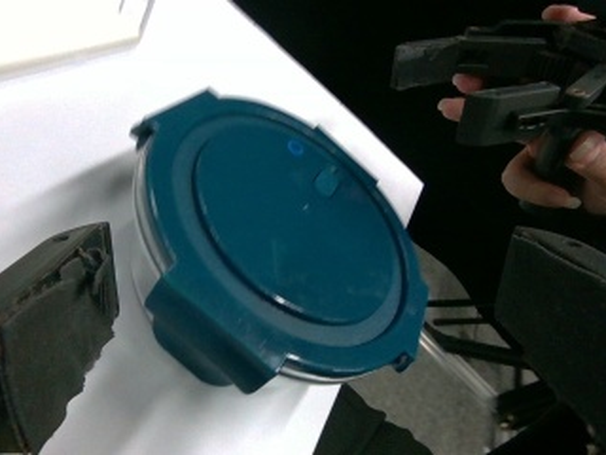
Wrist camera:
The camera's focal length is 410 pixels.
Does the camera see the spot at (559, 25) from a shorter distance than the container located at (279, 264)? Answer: no
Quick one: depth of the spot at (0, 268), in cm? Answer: Looks like 16.1 cm.
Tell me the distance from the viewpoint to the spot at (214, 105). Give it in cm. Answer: Around 19.7 cm.
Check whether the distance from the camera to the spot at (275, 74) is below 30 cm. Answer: no
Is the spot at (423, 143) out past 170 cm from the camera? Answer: no
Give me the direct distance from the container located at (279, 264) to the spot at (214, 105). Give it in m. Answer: Roughly 0.090 m.
